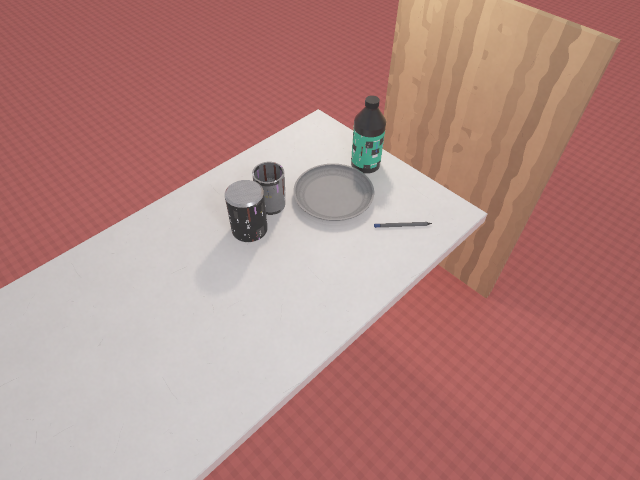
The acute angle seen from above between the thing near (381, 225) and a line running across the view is 3°.
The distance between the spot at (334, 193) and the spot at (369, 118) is 17.6 cm.
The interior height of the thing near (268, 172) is 8.7 cm.
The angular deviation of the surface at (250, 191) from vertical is 90°.
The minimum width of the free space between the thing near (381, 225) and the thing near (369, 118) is 16.0 cm.
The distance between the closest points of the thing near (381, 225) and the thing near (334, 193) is 3.4 cm.
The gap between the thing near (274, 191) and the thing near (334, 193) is 1.9 cm.
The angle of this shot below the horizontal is 50°.
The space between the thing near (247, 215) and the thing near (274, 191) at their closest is 1.3 cm.
